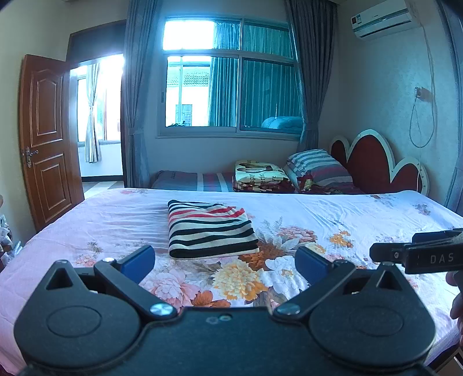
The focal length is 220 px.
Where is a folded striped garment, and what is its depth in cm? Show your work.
Position in the image: (210, 230)
Endpoints: (168, 229), (253, 230)
Apparent size = sqrt((253 - 168)^2 + (230 - 229)^2) = 85 px
Actual size ≈ 21.8 cm
Depth = focal length * actual size / apparent size = 220 * 21.8 / 85 = 56.4 cm
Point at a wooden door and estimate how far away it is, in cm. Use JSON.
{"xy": [48, 136], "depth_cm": 162.2}
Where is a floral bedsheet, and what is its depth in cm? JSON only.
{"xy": [333, 215], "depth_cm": 75.6}
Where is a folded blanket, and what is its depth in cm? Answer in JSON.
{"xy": [260, 175], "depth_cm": 179.3}
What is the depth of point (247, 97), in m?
2.275
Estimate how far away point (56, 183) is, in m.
1.837
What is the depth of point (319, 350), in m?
0.044
